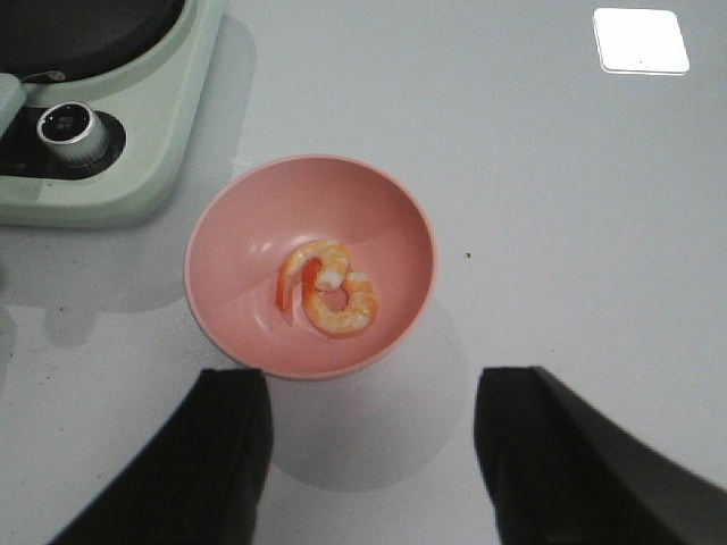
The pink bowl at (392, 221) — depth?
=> 13.1 inches
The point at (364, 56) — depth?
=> 17.7 inches
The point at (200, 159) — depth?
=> 15.8 inches
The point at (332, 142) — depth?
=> 16.1 inches
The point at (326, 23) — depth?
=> 18.4 inches
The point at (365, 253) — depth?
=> 13.6 inches
